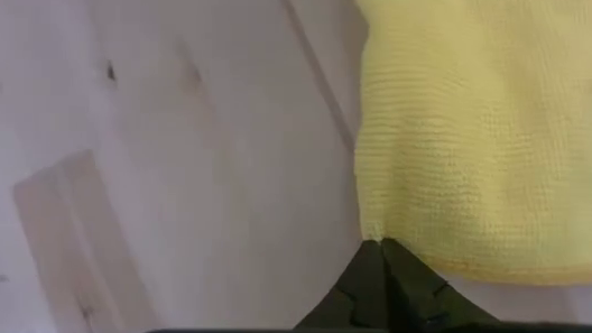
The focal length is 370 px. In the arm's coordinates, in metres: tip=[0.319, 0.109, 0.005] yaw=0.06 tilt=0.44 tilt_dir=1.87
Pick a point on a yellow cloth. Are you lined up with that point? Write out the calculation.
Yellow cloth: at (525, 154)
Where the gripper would land: (375, 247)
Error right in the image ~ 0.043 m
Error up in the image ~ 0.028 m
Image right, in the arm's axes = (cos(yaw), sin(yaw)) = (cos(0.06), sin(0.06)) = (0.998, 0.060)
Image up, in the arm's axes = (-sin(yaw), cos(yaw)) = (-0.060, 0.998)
Move = error right * image right + error up * image up = 0.043 * (0.998, 0.060) + 0.028 * (-0.060, 0.998) = (0.041, 0.031) m
Goal = tip + move = (0.319, 0.109) + (0.041, 0.031) = (0.360, 0.140) m
Distance to move = sqrt(0.041**2 + 0.031**2) = 0.051 m
Lined up (within 0.02 m)? 0.051 >= 0.02, so no
